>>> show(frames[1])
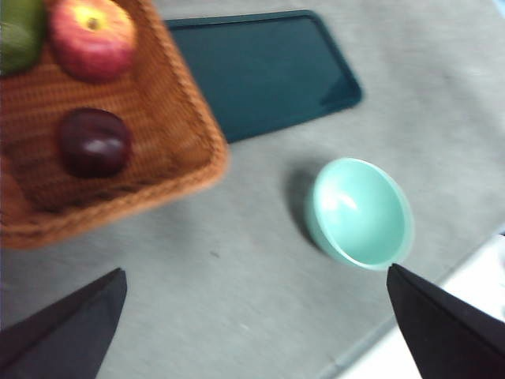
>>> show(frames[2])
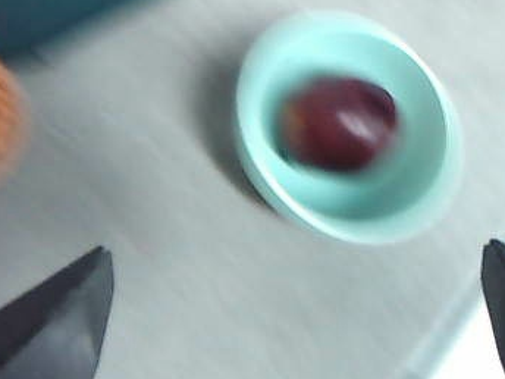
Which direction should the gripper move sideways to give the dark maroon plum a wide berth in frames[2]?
left
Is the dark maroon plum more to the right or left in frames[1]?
left
